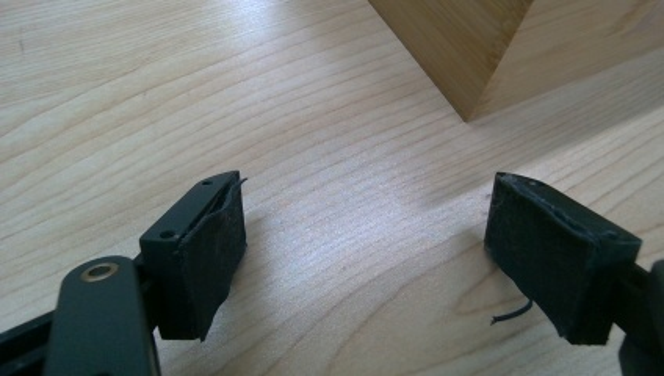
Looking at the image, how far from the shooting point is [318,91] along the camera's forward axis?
0.134 meters

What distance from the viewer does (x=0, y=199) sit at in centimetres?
11.3

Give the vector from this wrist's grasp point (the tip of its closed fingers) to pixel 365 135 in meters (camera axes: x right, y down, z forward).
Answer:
(0.003, -0.027, 0.011)

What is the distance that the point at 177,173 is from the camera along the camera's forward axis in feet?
0.388

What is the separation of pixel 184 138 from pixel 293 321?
0.076 m

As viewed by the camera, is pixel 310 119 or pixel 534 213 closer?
pixel 534 213

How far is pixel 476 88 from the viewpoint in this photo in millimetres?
116

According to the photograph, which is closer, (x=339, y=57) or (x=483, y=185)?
(x=483, y=185)

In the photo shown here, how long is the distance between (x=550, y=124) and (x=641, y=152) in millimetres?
31

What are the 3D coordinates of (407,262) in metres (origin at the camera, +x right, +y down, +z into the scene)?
(0.023, 0.023, 0.104)

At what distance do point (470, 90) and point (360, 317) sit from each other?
0.085 meters

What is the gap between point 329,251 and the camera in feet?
0.348

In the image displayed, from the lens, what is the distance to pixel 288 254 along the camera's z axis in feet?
0.347

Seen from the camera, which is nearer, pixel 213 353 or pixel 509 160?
pixel 213 353

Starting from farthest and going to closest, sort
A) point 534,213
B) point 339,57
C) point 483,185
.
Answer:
point 339,57, point 483,185, point 534,213

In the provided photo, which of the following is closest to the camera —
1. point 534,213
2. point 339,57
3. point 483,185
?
point 534,213

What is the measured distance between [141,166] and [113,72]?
49 millimetres

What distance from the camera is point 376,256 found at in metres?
0.105

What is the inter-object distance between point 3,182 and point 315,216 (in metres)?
0.108

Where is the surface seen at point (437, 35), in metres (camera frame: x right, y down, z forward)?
(0.039, -0.056, 0.124)

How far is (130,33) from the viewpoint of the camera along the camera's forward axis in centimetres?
14.8

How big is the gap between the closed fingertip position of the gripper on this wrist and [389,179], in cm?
1.5

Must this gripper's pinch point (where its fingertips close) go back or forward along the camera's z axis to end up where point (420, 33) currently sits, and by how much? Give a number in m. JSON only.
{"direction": "forward", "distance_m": 0.019}

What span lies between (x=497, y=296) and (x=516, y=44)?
75mm

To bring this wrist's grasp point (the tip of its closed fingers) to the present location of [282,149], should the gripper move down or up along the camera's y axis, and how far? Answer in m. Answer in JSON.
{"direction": "up", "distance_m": 0.021}

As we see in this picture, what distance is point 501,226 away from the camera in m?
0.086

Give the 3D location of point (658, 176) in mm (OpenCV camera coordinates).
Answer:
(111, -4, 115)
